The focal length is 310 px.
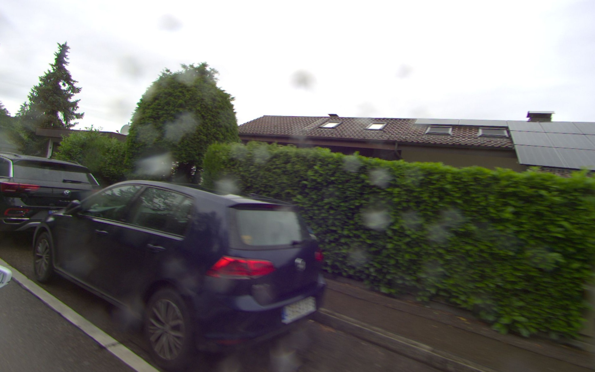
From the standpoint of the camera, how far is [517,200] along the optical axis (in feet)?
13.1

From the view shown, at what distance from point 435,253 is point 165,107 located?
744 centimetres

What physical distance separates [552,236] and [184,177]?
882 centimetres

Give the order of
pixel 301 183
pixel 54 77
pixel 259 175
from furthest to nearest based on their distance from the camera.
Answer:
pixel 54 77 → pixel 259 175 → pixel 301 183

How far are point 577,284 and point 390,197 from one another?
2.38 m

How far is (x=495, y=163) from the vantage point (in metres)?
11.7

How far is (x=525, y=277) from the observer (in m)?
3.87

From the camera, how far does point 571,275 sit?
3653 mm

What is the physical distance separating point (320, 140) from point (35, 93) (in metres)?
17.4

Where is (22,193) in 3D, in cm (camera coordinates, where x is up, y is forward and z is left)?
(1, 502, 454)

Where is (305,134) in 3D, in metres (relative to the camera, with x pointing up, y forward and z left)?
(2.70, 14.43, -0.32)

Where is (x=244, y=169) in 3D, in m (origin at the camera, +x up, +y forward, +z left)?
(0.50, 6.42, 1.13)

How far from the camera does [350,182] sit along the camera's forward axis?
5157mm

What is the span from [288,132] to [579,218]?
40.3 ft

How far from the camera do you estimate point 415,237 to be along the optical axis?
448cm

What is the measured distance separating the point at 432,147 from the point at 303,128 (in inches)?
246

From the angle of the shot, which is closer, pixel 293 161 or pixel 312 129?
pixel 293 161

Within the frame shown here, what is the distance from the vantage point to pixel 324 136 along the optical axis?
541 inches

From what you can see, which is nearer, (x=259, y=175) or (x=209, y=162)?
(x=259, y=175)

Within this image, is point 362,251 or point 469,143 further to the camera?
point 469,143

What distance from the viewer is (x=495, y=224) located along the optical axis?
160 inches

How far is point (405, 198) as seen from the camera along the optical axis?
4620mm

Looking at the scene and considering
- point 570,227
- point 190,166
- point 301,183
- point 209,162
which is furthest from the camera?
point 190,166
